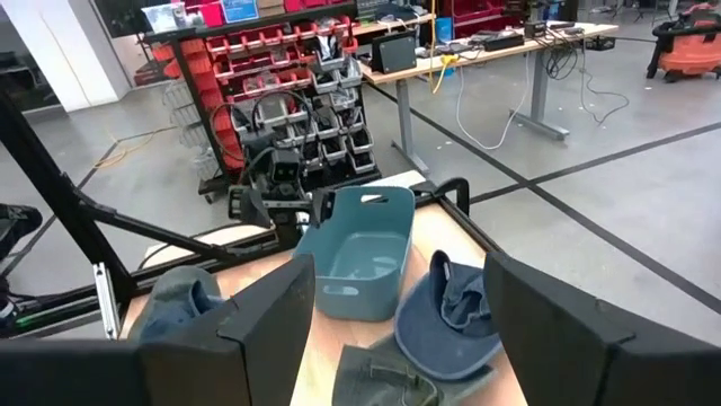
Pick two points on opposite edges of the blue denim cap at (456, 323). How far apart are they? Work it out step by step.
Real size ≈ 15.3 cm
Endpoints: (410, 293), (497, 350)
Size in the image = √((497 - 410)² + (350 - 293)²) = 104 px
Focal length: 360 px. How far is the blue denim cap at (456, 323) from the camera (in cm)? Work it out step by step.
Distance from the camera = focal length · real size / size in the image = 360 · 15.3 / 104 = 53.0 cm
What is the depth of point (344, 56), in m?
2.293
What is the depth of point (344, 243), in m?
0.812
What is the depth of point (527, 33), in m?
2.643
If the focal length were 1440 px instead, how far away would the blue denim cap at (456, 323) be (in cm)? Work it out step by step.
Distance from the camera = focal length · real size / size in the image = 1440 · 15.3 / 104 = 211.8 cm
